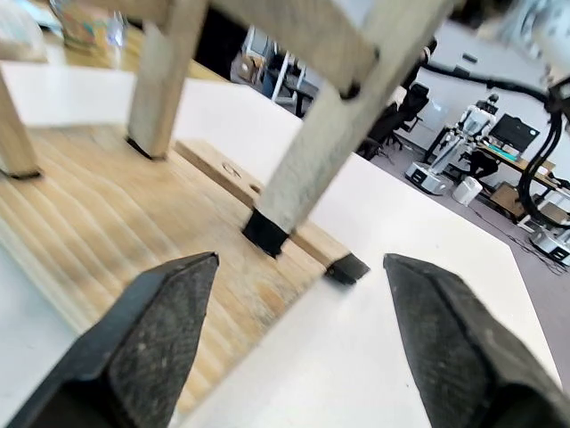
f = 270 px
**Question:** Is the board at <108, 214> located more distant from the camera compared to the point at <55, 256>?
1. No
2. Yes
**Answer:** 2. Yes

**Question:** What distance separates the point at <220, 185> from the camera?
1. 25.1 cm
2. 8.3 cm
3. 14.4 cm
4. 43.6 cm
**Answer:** 1. 25.1 cm

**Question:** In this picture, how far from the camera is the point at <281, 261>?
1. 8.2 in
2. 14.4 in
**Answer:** 1. 8.2 in

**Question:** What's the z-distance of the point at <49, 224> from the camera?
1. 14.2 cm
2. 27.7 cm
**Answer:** 1. 14.2 cm

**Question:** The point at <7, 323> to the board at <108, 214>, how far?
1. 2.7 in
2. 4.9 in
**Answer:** 1. 2.7 in

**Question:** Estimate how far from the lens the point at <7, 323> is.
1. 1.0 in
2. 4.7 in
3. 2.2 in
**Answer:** 2. 4.7 in

